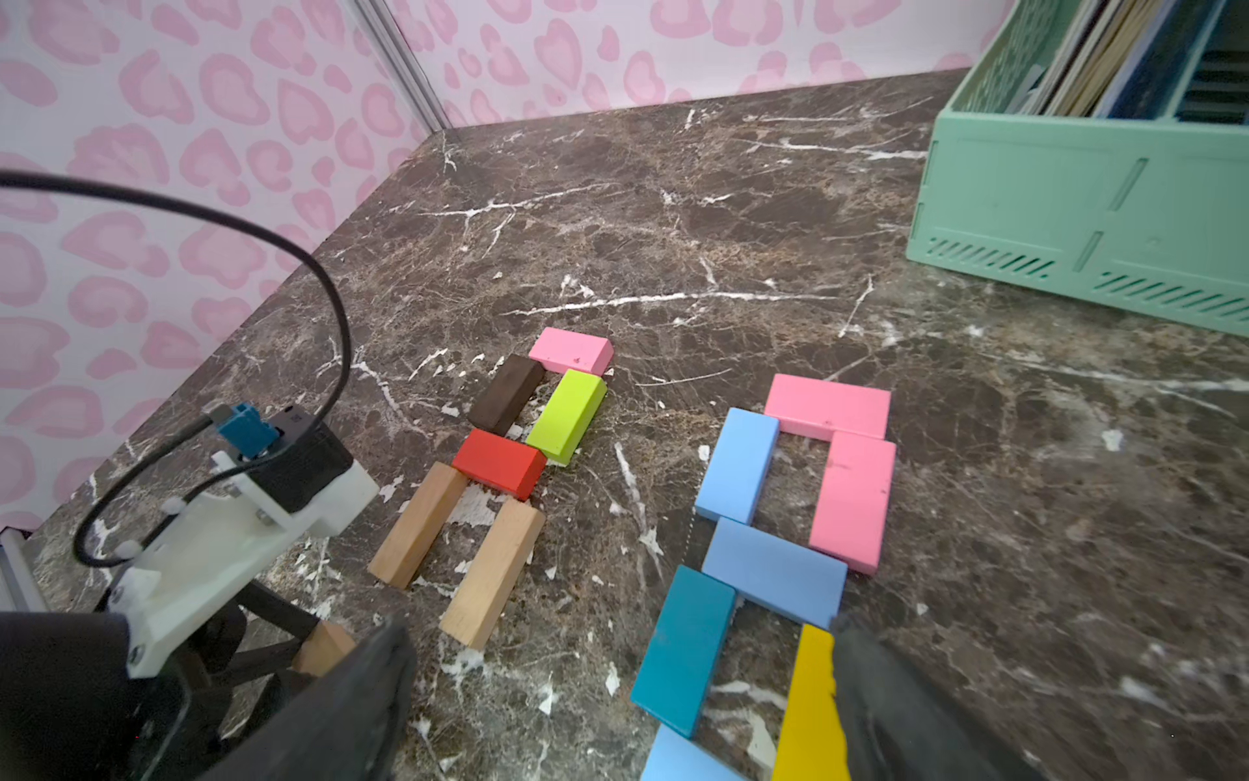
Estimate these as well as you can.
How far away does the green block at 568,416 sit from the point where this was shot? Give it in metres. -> Looks like 0.296m.
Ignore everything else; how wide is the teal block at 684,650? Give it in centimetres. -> roughly 3.0cm
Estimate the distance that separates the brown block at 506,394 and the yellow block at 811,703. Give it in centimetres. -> Best guess: 24.8cm.
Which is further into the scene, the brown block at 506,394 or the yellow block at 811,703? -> The brown block, I'd say.
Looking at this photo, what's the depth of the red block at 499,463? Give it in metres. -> Around 0.292m.
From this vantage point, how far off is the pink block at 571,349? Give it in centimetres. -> Somewhere near 32.8cm.
